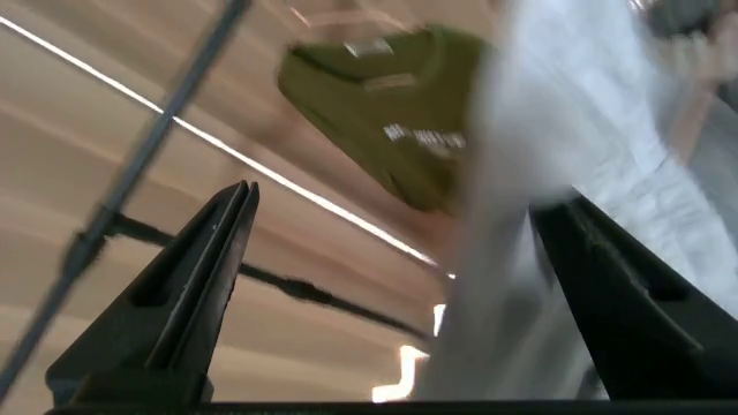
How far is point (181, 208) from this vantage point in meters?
0.688

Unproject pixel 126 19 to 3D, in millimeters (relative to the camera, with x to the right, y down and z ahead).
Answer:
(-344, -274, 537)

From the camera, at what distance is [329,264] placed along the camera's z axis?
0.947 m

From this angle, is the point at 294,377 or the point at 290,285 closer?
the point at 290,285

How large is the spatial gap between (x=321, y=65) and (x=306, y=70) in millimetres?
38

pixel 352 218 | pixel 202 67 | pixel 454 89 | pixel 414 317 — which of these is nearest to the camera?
pixel 202 67

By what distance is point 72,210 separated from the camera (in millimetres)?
574

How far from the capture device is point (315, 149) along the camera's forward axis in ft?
2.631

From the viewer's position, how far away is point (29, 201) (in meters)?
0.541

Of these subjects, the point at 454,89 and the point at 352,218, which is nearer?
the point at 454,89

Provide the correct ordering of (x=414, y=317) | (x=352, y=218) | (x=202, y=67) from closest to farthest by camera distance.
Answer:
1. (x=202, y=67)
2. (x=352, y=218)
3. (x=414, y=317)

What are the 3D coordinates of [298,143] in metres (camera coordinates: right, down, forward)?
(-0.135, -0.132, 0.771)

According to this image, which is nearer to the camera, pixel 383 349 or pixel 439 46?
pixel 439 46

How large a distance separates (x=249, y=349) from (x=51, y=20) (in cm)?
74.8

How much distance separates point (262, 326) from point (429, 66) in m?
0.714

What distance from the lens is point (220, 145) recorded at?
68.2cm

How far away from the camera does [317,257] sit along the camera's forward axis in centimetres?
91.8

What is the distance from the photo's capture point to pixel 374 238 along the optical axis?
0.993 metres

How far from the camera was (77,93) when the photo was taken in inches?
21.01

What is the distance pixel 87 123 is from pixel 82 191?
4.15 inches

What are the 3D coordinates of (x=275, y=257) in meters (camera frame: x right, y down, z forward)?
(-0.201, 0.113, 0.847)

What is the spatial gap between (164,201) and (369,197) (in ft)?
1.505

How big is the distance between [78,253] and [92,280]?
0.311 m
